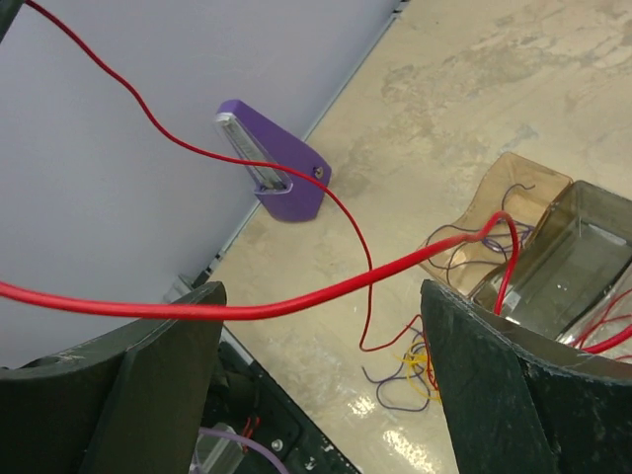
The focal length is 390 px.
Query: How far are the gripper fingertips from the containers at (553, 247)? (in cm)
Result: Measured at the fingertips, my distance to the containers at (553, 247) is 37.0 centimeters.
